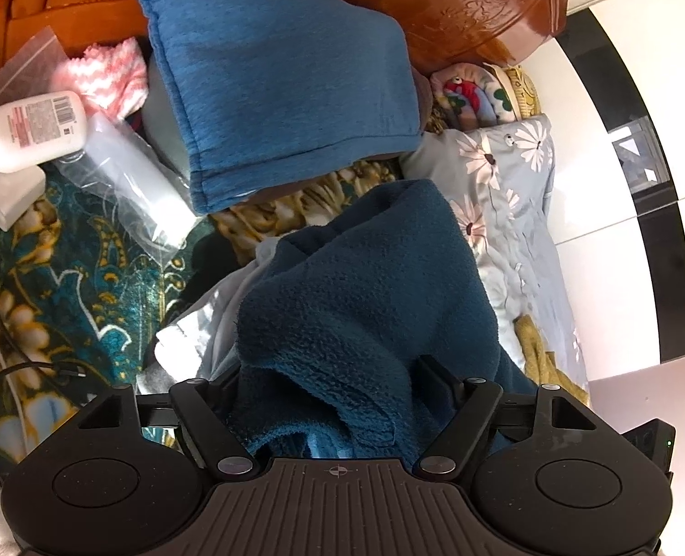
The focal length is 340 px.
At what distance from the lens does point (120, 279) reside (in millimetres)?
233

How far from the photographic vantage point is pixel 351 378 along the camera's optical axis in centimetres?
10.0

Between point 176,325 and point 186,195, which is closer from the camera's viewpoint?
point 176,325

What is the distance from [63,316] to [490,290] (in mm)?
637

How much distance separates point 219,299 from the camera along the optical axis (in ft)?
0.687

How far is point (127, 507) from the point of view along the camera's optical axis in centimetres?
4.2

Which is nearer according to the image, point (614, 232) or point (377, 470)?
point (377, 470)

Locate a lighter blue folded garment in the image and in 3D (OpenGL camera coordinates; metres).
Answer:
[277,84], at (-0.051, 0.153, -0.235)

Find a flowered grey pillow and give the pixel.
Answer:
(510, 188)

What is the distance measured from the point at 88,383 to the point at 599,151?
194.2 cm

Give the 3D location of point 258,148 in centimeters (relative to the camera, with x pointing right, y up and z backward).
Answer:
(-6.1, 9.4, -23.0)

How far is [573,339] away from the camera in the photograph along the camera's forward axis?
131.7cm

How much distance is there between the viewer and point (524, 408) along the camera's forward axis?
8.3 cm

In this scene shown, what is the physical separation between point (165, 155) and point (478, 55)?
92.1 centimetres

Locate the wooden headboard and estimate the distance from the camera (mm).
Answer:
(478, 16), 512 mm

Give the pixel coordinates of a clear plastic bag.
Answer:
(127, 185)

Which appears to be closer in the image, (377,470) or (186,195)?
(377,470)

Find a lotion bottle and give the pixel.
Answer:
[31, 129]

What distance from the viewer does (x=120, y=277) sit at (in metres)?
0.233

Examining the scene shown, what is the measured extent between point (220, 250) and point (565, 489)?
1.054 feet

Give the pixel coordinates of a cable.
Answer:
(30, 364)

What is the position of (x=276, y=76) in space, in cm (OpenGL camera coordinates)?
(-5.2, 16.0, -23.4)

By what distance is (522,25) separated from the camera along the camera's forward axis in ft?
2.178
